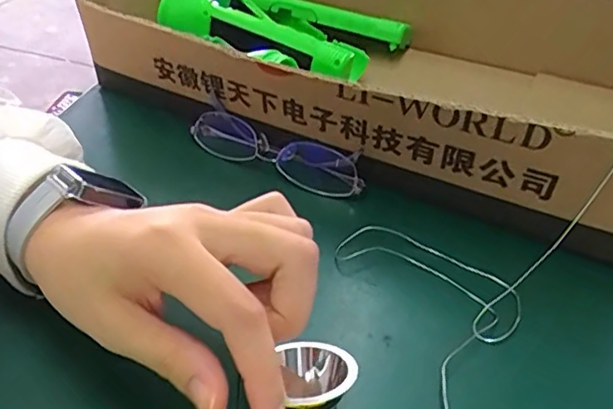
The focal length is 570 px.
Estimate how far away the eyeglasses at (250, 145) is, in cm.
37.8
